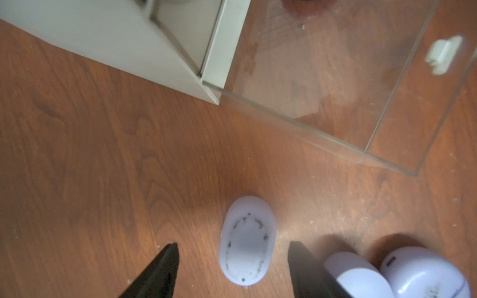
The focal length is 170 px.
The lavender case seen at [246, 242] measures 0.039 meters across.
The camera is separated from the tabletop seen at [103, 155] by 0.157 meters.
